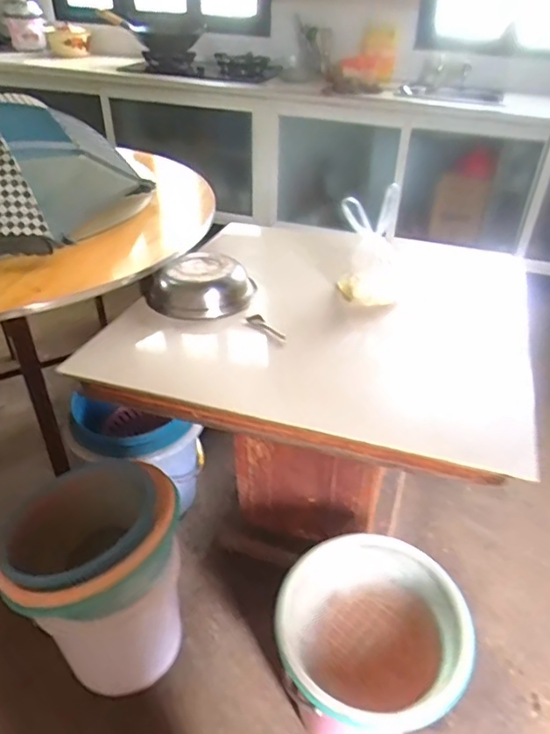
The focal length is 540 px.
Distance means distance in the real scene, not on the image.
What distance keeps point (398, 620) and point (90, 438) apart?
0.80 meters

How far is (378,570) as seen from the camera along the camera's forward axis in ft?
3.49

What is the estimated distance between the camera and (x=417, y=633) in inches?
40.37

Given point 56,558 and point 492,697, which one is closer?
point 56,558

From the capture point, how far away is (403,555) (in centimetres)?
104.2

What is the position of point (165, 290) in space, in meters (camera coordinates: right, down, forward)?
(-0.228, -0.159, 1.128)

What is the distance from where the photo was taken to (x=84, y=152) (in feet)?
5.15

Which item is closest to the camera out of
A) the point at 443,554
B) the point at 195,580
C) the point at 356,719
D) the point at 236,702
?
the point at 356,719

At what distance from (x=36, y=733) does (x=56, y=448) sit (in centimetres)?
61.5

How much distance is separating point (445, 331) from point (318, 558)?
59.7 cm

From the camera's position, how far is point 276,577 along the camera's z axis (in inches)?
55.02

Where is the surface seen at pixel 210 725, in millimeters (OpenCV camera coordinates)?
(-133, 740, 1112)

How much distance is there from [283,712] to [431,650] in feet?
1.22

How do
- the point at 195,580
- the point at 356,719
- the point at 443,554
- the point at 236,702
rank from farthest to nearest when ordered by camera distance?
the point at 443,554 > the point at 195,580 > the point at 236,702 > the point at 356,719

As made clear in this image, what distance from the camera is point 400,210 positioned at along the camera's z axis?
2.56 m

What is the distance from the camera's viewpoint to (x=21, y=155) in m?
1.55

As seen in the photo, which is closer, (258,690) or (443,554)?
(258,690)

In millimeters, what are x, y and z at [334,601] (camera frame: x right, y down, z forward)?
(119, 464, 1064)

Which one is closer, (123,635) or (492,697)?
(123,635)

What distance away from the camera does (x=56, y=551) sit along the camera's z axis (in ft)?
3.41

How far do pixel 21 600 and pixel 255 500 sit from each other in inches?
22.42

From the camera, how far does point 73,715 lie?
44.75 inches

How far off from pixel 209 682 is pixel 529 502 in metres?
1.07
